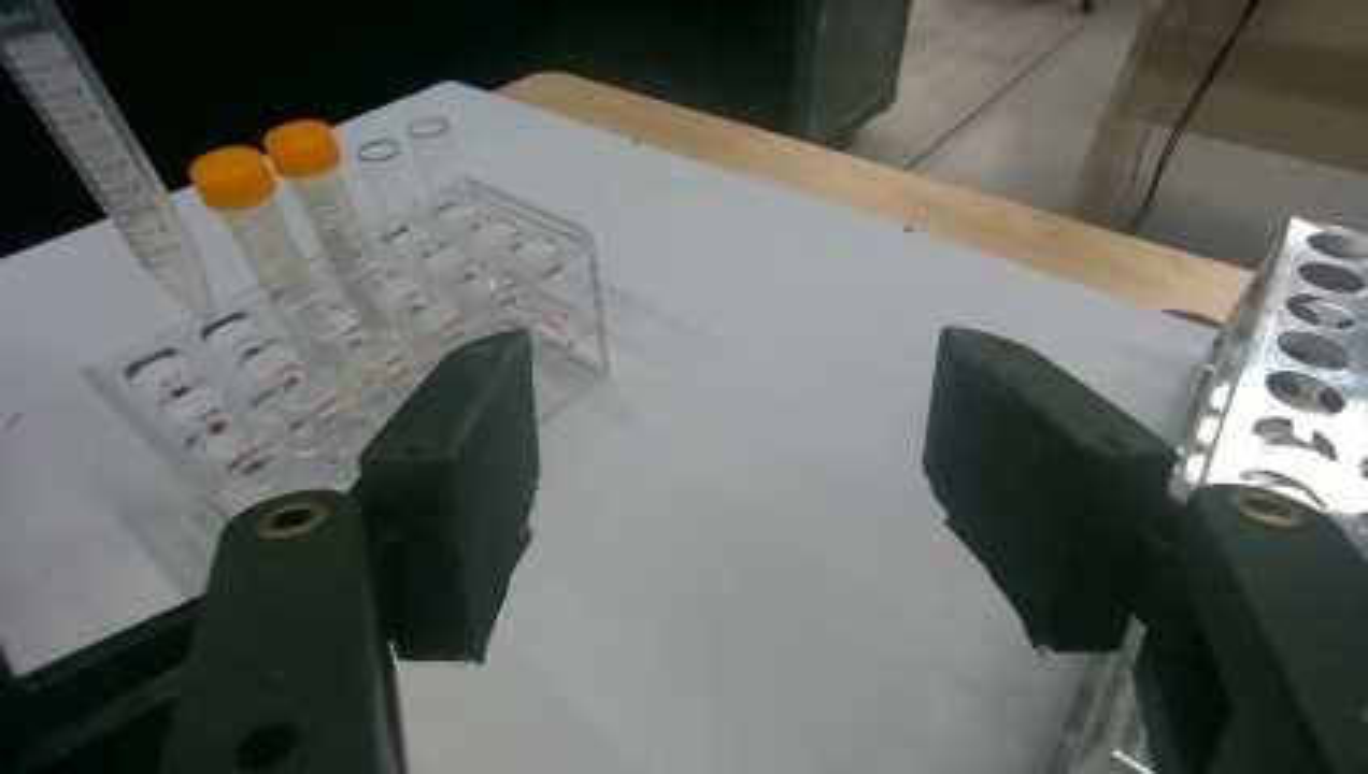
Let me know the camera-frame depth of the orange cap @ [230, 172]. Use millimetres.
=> 208 mm
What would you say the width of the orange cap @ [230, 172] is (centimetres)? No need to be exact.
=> 2 cm
